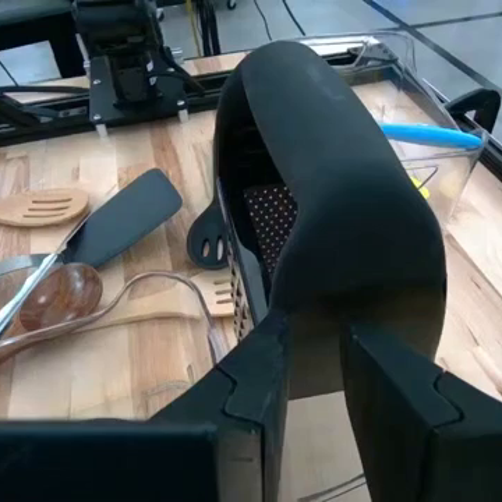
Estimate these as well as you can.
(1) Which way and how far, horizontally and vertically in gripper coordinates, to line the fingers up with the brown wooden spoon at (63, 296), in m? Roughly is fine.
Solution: left 0.18 / down 0.10
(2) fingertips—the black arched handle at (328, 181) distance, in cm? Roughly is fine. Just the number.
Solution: 4
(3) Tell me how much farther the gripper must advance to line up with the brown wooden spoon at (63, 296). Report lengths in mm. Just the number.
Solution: 230
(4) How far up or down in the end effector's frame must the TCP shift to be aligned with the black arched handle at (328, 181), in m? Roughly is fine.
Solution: up 0.03
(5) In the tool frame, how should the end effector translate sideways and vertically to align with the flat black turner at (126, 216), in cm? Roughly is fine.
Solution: left 15 / down 6
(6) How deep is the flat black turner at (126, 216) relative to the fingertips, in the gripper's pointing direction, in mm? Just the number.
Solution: 312
